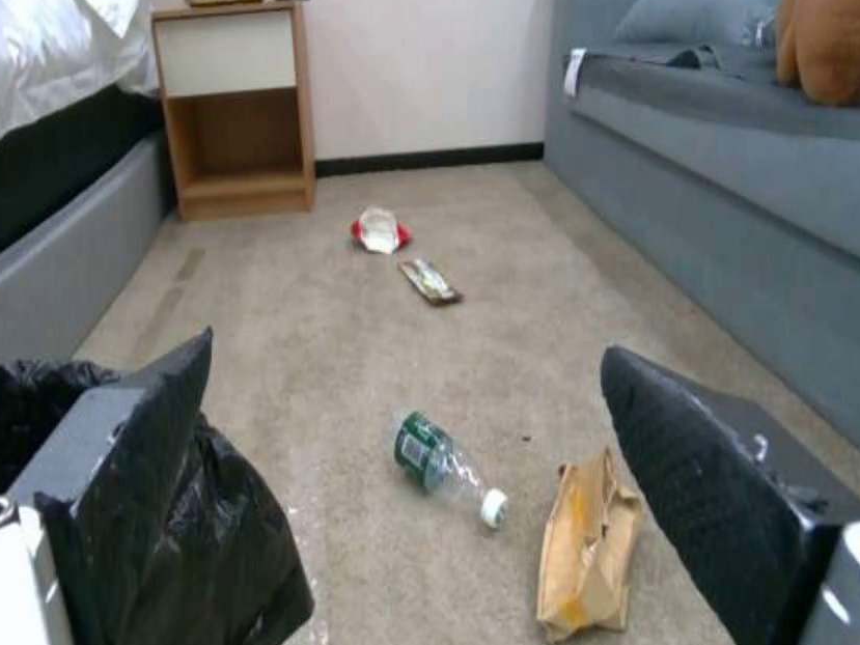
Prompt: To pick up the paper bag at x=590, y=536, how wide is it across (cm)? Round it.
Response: 10 cm.

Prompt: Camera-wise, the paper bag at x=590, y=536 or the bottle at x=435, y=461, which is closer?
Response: The paper bag.

